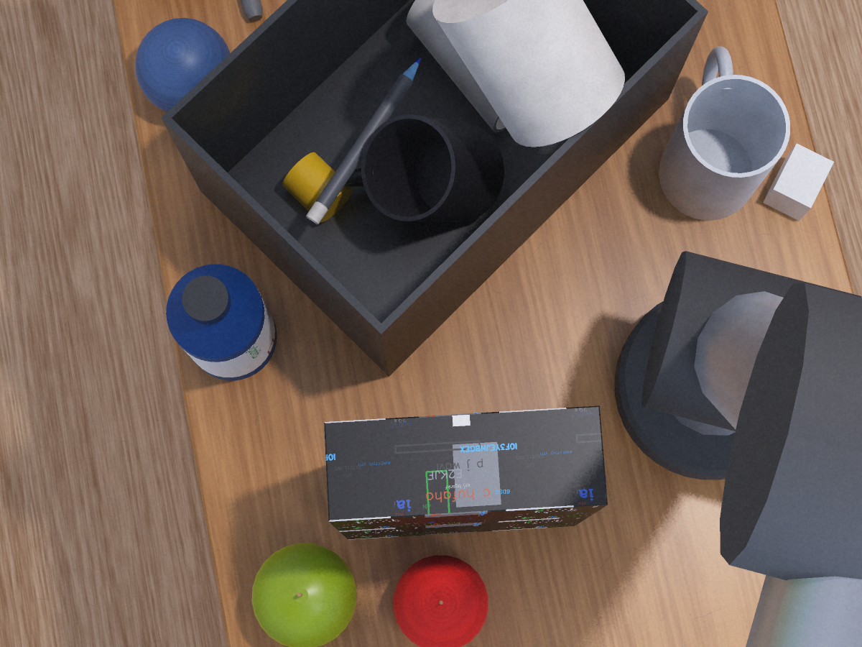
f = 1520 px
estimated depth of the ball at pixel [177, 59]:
1083 millimeters.
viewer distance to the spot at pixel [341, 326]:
1095 millimeters.
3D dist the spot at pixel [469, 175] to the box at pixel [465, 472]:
247 millimeters.
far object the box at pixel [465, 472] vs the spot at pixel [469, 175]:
The spot at pixel [469, 175].
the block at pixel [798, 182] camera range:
1101 millimeters.
